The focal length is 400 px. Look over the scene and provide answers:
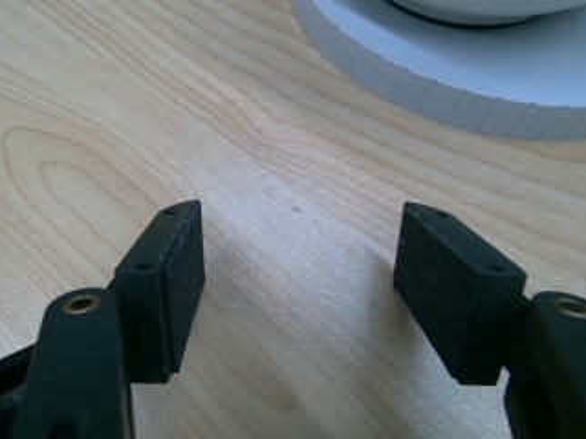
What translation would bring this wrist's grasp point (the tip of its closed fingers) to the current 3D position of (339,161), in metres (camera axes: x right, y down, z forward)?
(0.013, -0.025, 0.015)

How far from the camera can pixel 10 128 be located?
0.419 ft

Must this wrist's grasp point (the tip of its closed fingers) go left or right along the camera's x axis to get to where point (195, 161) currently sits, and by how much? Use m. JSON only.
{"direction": "left", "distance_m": 0.033}

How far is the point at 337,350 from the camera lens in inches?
3.90

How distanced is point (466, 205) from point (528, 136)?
0.037 metres

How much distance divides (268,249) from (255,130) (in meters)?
0.044

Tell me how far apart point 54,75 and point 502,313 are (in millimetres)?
159

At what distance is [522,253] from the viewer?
116mm

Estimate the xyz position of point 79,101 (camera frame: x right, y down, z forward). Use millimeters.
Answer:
(-75, -42, 135)

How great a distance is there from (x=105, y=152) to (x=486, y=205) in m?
0.120

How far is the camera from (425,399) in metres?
0.095

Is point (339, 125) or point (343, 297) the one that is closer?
point (343, 297)

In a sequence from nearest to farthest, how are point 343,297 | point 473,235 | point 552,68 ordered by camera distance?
1. point 473,235
2. point 343,297
3. point 552,68

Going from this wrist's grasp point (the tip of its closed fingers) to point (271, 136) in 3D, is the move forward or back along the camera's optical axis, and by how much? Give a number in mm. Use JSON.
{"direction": "forward", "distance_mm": 19}

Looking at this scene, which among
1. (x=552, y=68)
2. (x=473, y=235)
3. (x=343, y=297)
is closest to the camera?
(x=473, y=235)

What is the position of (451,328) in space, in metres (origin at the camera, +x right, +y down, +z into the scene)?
(0.029, 0.020, 0.074)

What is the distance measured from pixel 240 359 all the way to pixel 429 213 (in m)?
0.056

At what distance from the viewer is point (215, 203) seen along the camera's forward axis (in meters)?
0.118

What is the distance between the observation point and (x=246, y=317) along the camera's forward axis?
0.334 feet

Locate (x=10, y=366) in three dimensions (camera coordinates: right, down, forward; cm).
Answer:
(-4.5, 2.3, 6.0)

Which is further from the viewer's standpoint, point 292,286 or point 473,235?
point 292,286

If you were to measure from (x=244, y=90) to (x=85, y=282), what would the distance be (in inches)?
3.27

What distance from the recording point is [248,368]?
0.314 ft

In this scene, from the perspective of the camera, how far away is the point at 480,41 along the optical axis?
0.460 feet

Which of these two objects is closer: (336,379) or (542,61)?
(336,379)

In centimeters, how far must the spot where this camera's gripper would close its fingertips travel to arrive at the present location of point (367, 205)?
2.4

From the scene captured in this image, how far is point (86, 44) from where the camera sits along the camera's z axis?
0.493 feet
